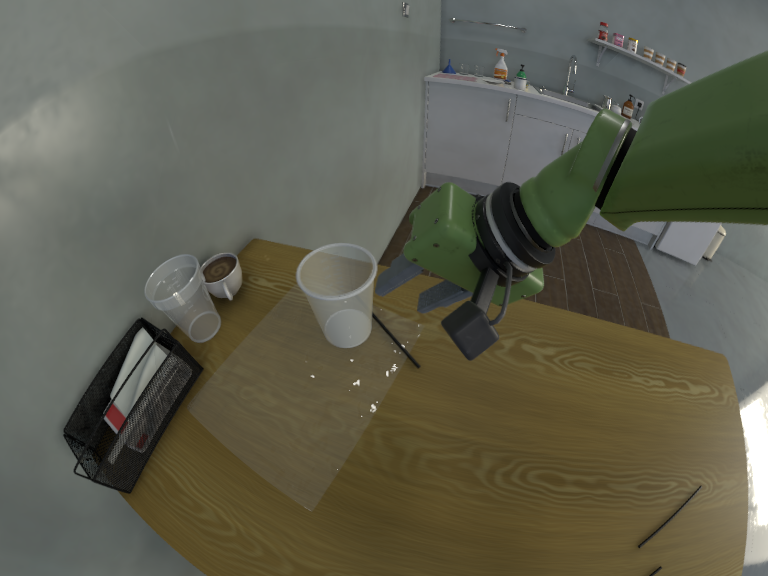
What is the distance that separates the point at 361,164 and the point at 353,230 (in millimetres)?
282

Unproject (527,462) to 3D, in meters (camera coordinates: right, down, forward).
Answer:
(0.189, 0.230, 0.312)

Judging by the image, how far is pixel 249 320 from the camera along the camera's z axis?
0.486m

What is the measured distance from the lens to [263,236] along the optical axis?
69.3cm

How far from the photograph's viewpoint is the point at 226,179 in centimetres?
52.2

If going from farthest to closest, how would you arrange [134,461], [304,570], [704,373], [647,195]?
[704,373] → [134,461] → [304,570] → [647,195]

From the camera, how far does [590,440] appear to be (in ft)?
1.040

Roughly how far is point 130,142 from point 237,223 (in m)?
0.314

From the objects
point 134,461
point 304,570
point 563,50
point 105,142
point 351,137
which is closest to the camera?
point 304,570

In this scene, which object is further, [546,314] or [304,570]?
[546,314]

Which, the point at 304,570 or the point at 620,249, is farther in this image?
the point at 620,249

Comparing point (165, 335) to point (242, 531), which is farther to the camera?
point (165, 335)

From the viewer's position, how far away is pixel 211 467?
1.012ft

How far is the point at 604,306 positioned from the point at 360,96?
5.527ft

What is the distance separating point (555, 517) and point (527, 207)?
377 mm

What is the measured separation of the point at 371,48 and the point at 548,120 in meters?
1.335

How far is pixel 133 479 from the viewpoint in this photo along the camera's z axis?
0.268 metres

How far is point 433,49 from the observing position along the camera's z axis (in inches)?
66.67

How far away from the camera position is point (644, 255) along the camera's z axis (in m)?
1.741

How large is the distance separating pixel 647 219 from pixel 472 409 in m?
0.339

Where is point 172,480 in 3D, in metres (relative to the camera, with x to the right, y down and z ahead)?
(-0.303, 0.275, 0.284)

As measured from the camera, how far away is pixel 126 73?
23.2cm

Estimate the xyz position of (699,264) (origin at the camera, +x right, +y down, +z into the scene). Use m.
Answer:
(3.026, -0.225, 1.677)
